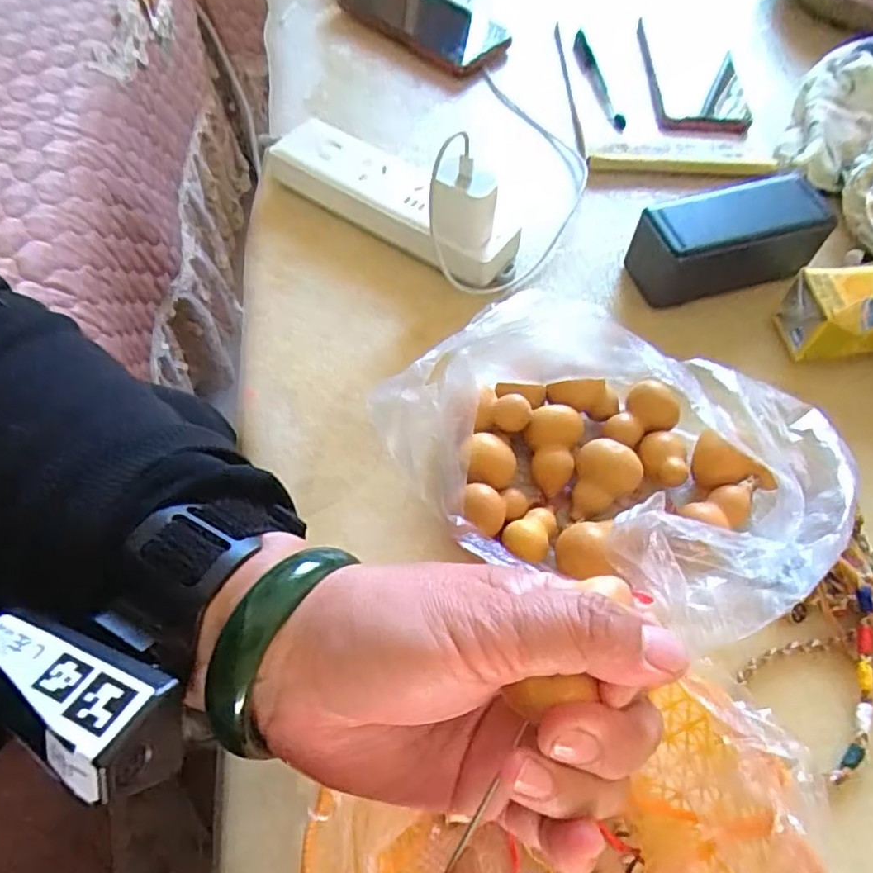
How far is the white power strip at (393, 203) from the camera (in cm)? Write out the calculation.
Edge pixels: (284, 135), (514, 261)
True size across the line of sight ~ 19.7 cm
Size in the image = sqrt((514 - 284)**2 + (261 - 135)**2) = 262 px
Focal length ~ 640 px
Depth = focal length * true size / size in the image = 640 * 19.7 / 262 = 48.1 cm
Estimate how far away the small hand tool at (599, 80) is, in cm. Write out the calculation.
Edge pixels: (575, 34), (621, 132)
True size across the line of sight ~ 9.8 cm
Size in the image = sqrt((621 - 575)**2 + (132 - 34)**2) = 108 px
Depth = focal length * true size / size in the image = 640 * 9.8 / 108 = 58.1 cm
